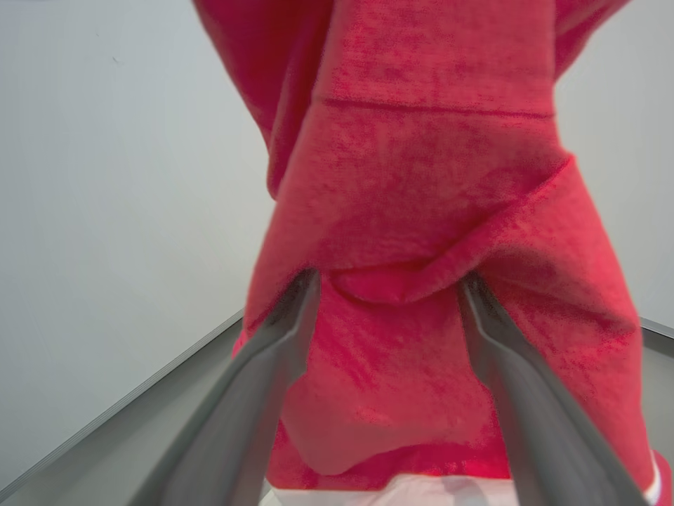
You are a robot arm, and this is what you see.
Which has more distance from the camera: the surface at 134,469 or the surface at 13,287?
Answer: the surface at 134,469
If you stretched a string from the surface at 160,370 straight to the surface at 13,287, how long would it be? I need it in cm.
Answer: approximately 24.5 cm
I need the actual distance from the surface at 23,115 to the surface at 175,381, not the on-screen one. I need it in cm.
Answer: approximately 47.7 cm
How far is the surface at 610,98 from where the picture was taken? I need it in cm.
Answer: approximately 39.9 cm
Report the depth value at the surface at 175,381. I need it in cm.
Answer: approximately 66.3 cm
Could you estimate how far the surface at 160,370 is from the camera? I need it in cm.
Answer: approximately 59.1 cm
